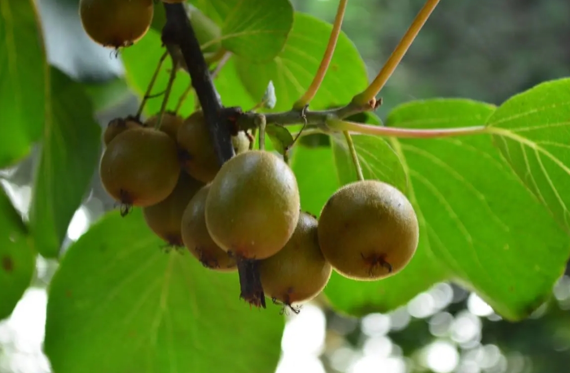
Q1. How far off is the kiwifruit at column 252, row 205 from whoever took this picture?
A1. 35.2 cm

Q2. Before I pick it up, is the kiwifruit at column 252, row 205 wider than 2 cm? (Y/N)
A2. Y

